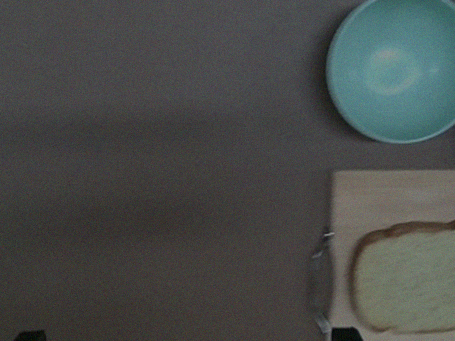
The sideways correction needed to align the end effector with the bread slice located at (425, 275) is 22 centimetres right.
